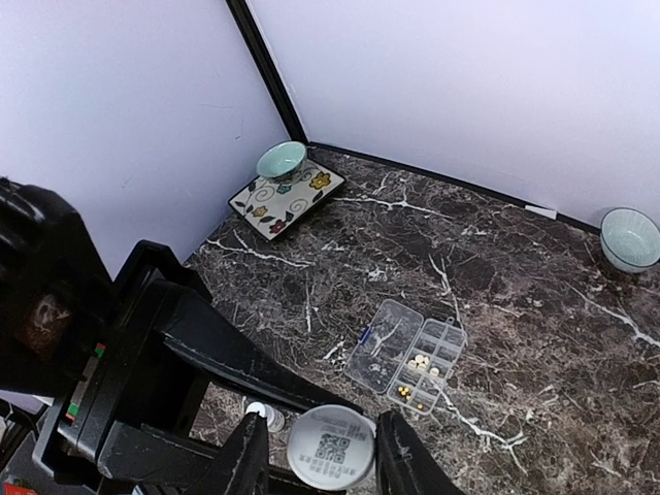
(1) Required end-effector translation to the small white bottle located at column 330, row 446?
Solution: right: 0.3 centimetres, down: 0.1 centimetres and back: 0.6 centimetres
